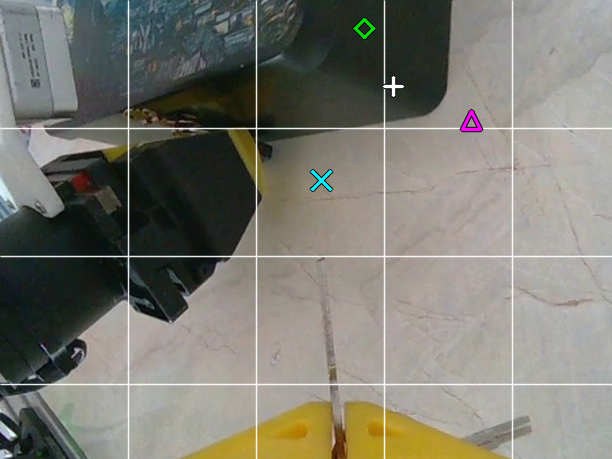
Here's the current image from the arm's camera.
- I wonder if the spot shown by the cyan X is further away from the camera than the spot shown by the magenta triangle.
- Yes.
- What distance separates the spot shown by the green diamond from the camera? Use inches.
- 7.1 in.
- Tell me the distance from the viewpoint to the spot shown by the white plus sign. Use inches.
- 7.9 in.
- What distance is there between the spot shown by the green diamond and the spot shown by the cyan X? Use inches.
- 4.0 in.
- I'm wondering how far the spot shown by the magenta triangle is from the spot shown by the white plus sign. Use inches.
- 1.4 in.
